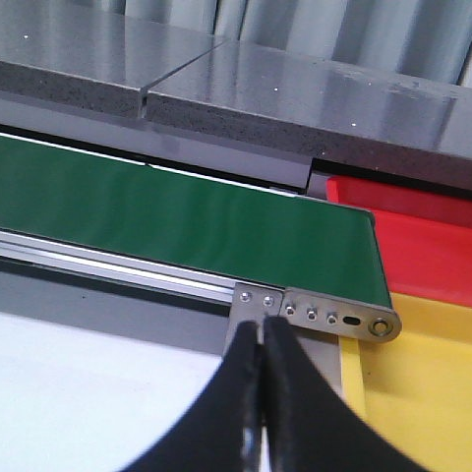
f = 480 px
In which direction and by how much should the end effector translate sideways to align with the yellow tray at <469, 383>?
right: 156 mm
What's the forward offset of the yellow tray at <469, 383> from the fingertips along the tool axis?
approximately 209 mm
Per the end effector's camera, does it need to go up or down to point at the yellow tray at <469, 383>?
down
